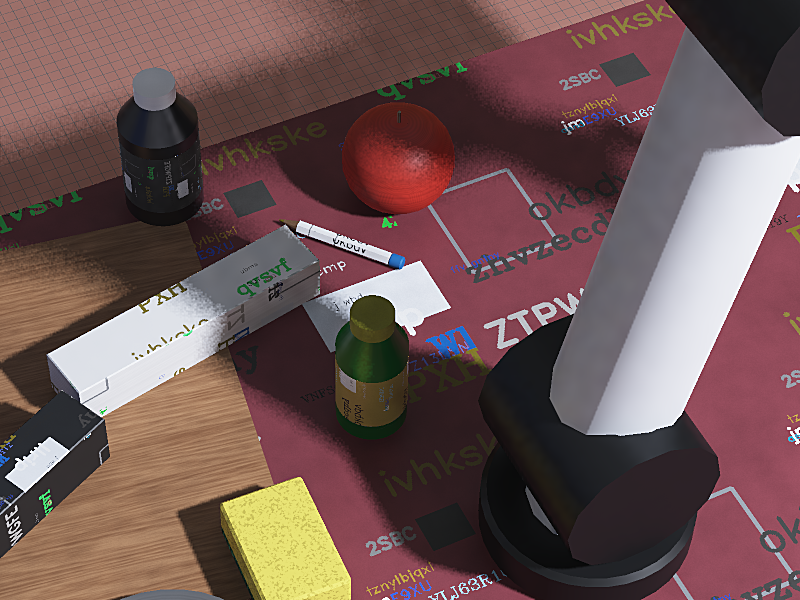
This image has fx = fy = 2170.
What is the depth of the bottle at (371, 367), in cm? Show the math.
Physical size ≈ 4.8 cm
Endpoints: (335, 367), (408, 367)
Size in the image = 408 - 335 = 73 px
Distance from the camera = focal length · physical size / size in the image = 2170 · 4.8 / 73 = 142.7 cm
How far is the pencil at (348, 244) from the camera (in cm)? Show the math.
Physical size ≈ 10.1 cm
Endpoints: (279, 219), (403, 264)
Size in the image = √((403 - 279)² + (264 - 219)²) = 132 px
Distance from the camera = focal length · physical size / size in the image = 2170 · 10.1 / 132 = 166.0 cm
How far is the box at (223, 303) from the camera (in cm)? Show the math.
Physical size ≈ 20.2 cm
Endpoints: (64, 391), (313, 255)
Size in the image = √((313 - 64)² + (391 - 255)²) = 284 px
Distance from the camera = focal length · physical size / size in the image = 2170 · 20.2 / 284 = 154.3 cm
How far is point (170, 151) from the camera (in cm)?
154.4
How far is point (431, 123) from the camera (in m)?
1.577
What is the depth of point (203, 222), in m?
1.607
